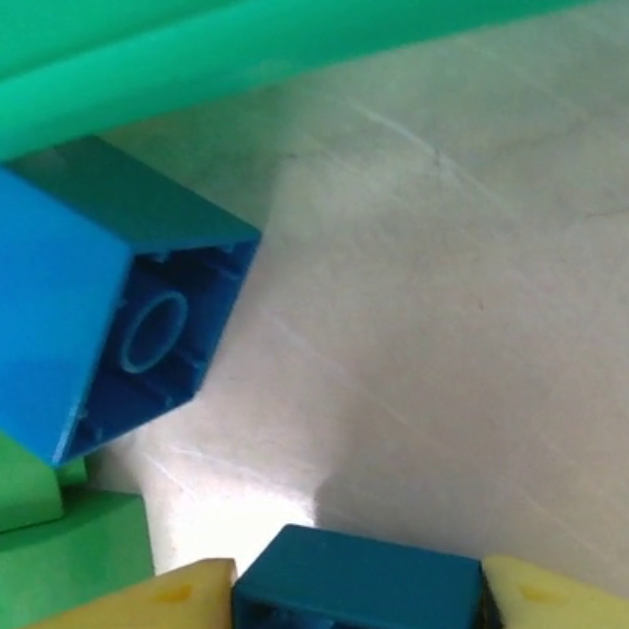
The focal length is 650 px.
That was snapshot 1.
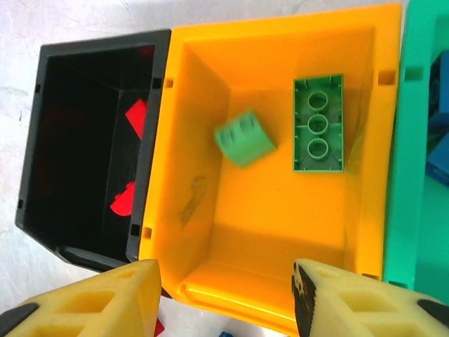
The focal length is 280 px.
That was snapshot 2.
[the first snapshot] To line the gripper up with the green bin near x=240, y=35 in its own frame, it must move 7 cm up.
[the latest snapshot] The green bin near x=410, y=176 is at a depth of 11 cm.
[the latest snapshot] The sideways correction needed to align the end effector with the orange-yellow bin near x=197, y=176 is 2 cm to the left.
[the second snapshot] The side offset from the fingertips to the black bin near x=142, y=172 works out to 5 cm to the left.
